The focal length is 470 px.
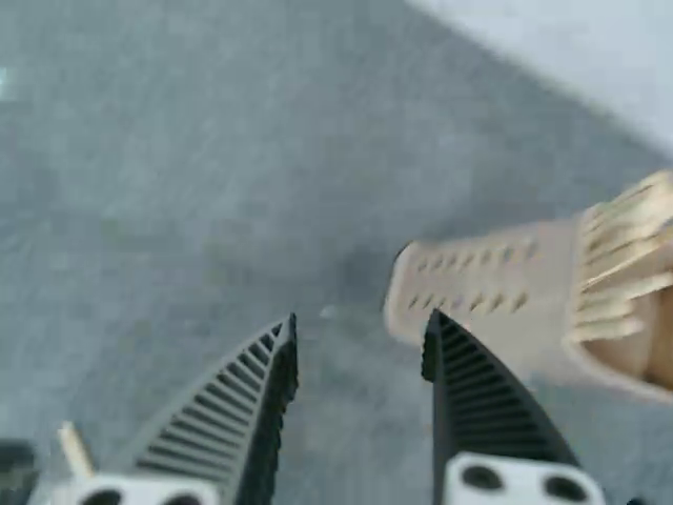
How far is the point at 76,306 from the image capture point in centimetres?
27.0

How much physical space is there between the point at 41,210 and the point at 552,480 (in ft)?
0.934

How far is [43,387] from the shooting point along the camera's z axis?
0.259 metres

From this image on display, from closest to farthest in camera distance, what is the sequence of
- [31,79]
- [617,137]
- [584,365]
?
[584,365] < [31,79] < [617,137]

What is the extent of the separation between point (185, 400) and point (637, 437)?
460mm

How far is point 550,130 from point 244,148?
0.924 feet

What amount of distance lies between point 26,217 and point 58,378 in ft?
0.298

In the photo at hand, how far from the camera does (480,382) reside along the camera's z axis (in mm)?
100

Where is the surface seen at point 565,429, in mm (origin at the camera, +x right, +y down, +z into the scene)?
(189, 145, 392)

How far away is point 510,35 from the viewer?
40.9 cm

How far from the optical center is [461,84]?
40.0 centimetres

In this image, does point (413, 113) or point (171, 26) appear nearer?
point (171, 26)

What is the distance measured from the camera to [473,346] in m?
0.113

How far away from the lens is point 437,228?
0.369 metres

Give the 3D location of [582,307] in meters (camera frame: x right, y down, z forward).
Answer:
(0.101, 0.022, 0.196)

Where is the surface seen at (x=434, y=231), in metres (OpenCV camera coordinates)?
(0.078, -0.017, 0.367)

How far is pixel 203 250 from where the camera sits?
0.299 meters

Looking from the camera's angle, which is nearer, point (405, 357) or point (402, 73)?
point (405, 357)

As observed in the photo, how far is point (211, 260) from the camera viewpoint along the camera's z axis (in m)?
0.301

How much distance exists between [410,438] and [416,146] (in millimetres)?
218

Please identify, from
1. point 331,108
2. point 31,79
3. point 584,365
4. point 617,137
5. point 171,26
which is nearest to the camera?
point 584,365

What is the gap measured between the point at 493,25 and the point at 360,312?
0.271 m

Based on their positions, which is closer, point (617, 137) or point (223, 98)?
point (223, 98)
